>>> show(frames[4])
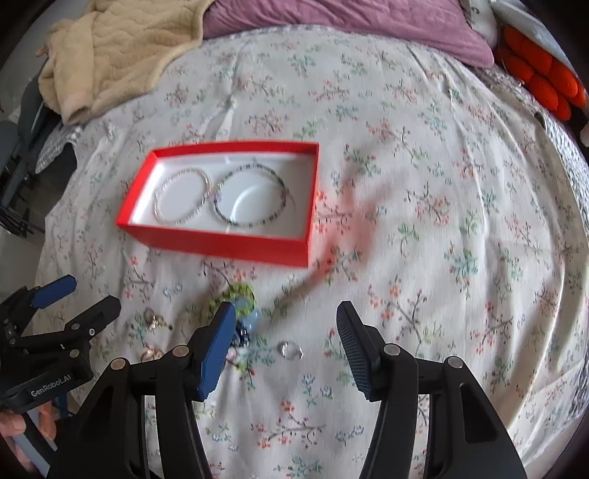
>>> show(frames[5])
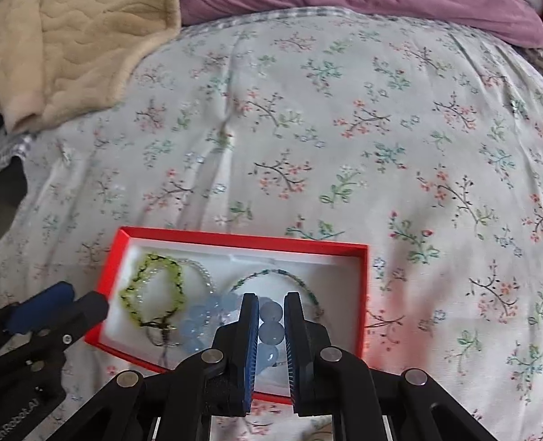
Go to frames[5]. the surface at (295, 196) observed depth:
0.241 meters.
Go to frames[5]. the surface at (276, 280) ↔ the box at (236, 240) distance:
0.036 meters.
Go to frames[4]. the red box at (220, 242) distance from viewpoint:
0.169 meters.
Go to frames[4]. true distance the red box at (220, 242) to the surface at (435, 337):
0.200 meters.
